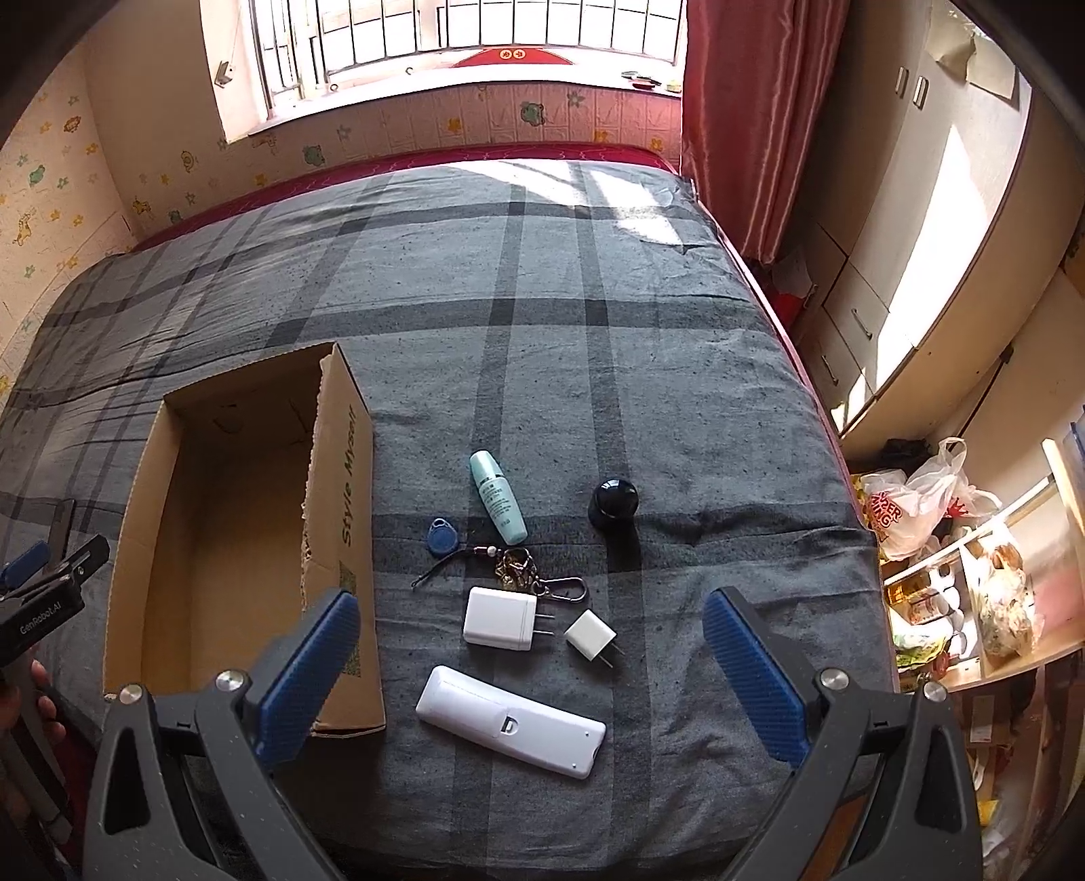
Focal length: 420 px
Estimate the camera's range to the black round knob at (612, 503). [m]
0.322
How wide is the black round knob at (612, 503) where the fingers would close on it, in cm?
3.7
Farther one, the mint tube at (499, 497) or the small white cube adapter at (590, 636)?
mint tube
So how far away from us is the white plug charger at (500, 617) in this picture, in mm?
288
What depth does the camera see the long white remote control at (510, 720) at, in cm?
25.3
